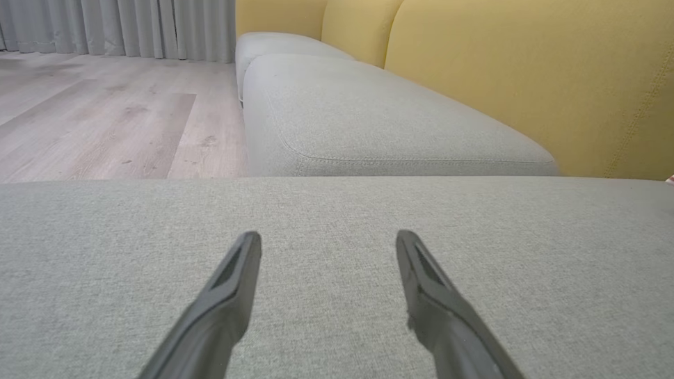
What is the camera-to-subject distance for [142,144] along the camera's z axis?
4.315 feet

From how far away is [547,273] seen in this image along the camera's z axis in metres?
0.226

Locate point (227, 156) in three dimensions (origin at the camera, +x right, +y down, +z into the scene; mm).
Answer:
(-425, -129, 1317)

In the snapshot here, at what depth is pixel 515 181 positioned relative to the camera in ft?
1.331

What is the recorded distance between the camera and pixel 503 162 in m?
0.605

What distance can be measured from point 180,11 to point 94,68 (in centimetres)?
98.3

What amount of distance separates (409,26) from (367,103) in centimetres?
84.0

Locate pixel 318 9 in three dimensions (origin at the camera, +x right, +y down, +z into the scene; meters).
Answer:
(-0.136, -1.285, 2.515)

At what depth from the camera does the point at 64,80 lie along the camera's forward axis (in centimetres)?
208.5

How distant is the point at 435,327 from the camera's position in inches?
2.97

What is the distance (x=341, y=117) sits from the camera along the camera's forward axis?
0.621 metres

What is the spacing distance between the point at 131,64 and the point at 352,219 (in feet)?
10.402

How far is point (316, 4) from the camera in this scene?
2504mm

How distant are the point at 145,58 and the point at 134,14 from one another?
0.360 m

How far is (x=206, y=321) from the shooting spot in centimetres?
7.1

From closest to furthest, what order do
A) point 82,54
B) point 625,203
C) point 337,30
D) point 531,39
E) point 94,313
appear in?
point 94,313 → point 625,203 → point 531,39 → point 337,30 → point 82,54

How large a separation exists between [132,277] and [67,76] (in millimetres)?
2679

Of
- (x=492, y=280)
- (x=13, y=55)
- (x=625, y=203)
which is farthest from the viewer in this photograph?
(x=13, y=55)

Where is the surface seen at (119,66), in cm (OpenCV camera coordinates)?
(-169.3, -96.3, 264.3)

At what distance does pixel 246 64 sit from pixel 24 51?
2.664 m

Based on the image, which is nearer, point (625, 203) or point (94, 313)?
point (94, 313)

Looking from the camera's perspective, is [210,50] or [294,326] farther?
[210,50]
